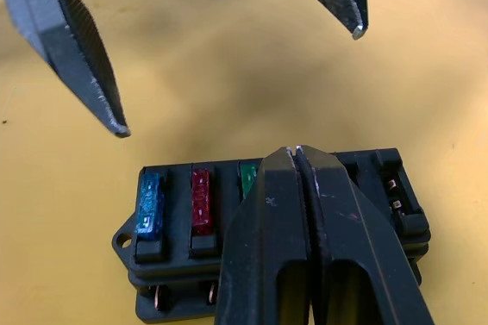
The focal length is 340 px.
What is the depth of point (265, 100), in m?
0.16
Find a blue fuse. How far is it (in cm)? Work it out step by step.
Position in the image: (150, 203)
Opposite edges: (147, 239), (153, 173)
Size in pixels = √((153 - 147)² + (239 - 173)²) = 66 px
Physical size ≈ 2.1 cm
Distance = focal length × physical size / size in pixels = 340 × 2.1 / 66 = 10.8 cm
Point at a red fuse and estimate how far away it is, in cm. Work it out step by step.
Position in the image: (202, 220)
Opposite edges: (202, 169), (202, 234)
Size in pixels = 234 - 169 = 65 px
Physical size ≈ 2.1 cm
Distance = focal length × physical size / size in pixels = 340 × 2.1 / 65 = 11.0 cm
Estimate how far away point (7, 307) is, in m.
0.10
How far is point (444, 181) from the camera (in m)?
0.14
